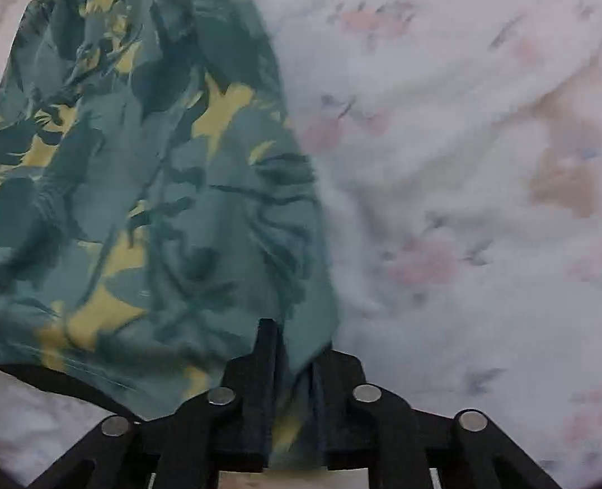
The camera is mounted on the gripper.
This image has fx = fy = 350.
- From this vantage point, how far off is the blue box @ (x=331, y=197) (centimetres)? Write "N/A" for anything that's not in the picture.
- N/A
- Let me know whether the spot at (x=253, y=366) is farther from the camera than 20cm. Write 1 for yes and 0 for no.
- 0
- Which is nearest the camera out of the spot at (x=184, y=328) and the spot at (x=286, y=71)?
- the spot at (x=184, y=328)
- Give a pixel on a white sheet, and its distance along the optical axis in centimetres. Write "N/A" for anything that's not in the picture.
- (x=527, y=150), 13.7cm
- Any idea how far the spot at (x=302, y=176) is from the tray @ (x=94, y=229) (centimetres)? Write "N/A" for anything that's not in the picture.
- N/A
